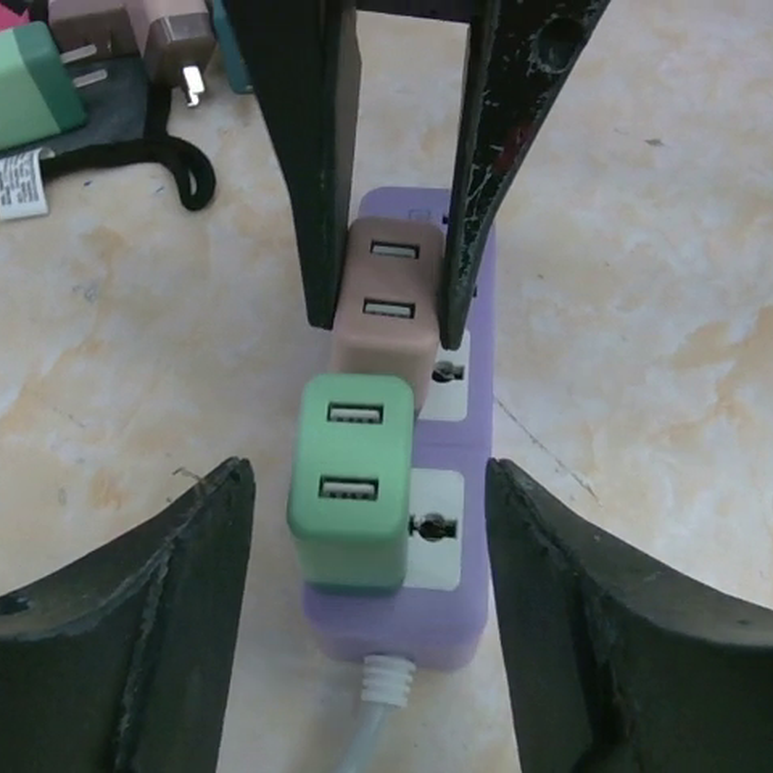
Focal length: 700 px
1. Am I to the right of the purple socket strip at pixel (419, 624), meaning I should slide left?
No.
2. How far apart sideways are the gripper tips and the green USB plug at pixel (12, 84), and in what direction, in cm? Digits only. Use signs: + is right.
-15.0
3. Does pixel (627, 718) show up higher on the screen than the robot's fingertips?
No.
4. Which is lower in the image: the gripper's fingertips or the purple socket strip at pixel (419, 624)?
The purple socket strip at pixel (419, 624).
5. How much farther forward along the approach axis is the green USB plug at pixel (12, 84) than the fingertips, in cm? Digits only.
20.3
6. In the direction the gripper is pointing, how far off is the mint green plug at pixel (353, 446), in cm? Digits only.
0.5
